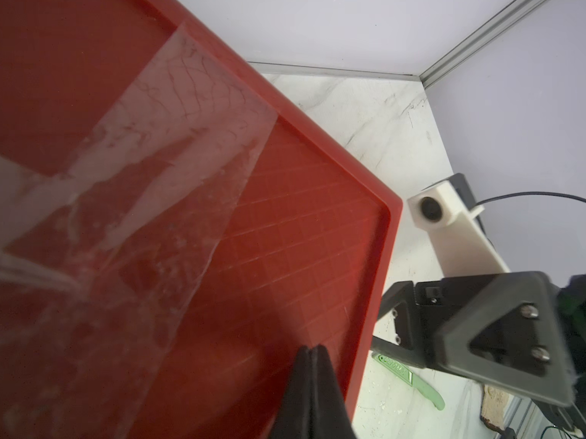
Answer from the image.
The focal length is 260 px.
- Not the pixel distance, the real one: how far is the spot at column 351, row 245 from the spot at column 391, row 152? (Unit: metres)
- 0.436 metres
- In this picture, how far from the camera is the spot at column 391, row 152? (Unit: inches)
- 19.6 inches
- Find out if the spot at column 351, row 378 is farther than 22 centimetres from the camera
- No
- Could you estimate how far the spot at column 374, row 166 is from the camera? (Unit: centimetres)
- 46.5 centimetres
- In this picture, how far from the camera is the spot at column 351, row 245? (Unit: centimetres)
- 12.2 centimetres
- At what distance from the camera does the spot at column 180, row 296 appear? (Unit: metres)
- 0.086 metres
